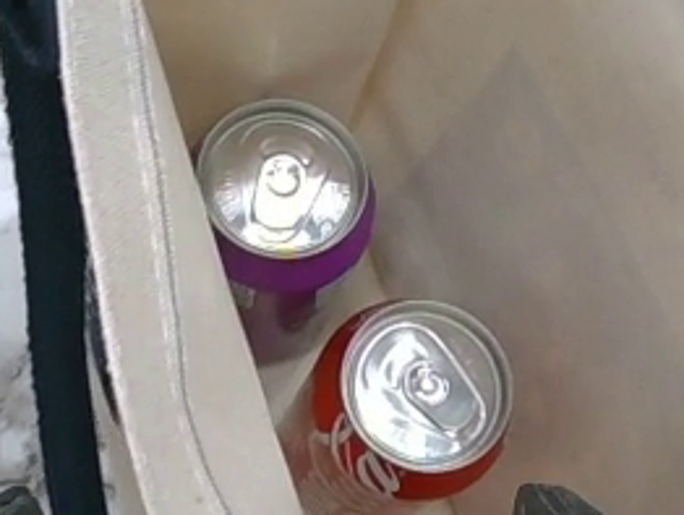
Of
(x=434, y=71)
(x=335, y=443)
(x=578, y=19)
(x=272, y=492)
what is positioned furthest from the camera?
(x=434, y=71)

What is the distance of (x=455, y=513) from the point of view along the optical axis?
1.338 feet

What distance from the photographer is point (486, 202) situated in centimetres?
36.0

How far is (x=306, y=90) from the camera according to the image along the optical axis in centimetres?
35.8

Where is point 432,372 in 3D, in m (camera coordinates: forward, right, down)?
(0.313, 0.028, 0.035)

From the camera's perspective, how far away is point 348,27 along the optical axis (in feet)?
1.095

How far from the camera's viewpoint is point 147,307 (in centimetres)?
17.7

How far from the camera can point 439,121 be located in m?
0.370

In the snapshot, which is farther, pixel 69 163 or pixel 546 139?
pixel 546 139

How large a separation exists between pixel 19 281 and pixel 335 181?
15.9 centimetres

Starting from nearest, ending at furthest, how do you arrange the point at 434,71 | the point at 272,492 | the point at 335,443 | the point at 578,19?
the point at 272,492, the point at 578,19, the point at 335,443, the point at 434,71

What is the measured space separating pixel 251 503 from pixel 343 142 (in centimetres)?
17.2

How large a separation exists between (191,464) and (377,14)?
208 mm

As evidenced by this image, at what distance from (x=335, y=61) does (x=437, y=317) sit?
0.309 feet

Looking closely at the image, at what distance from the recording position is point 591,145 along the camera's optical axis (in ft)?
0.981

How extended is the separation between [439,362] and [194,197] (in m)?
0.125

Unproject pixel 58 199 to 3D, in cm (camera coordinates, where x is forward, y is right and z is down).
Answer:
(19.1, -5.2, -1.0)

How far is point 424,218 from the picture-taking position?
401mm

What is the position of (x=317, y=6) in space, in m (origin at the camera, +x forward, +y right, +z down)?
(0.308, -0.007, -0.072)

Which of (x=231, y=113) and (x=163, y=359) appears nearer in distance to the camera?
(x=163, y=359)

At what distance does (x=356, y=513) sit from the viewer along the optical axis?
359 millimetres

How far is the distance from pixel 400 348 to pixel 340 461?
0.039m
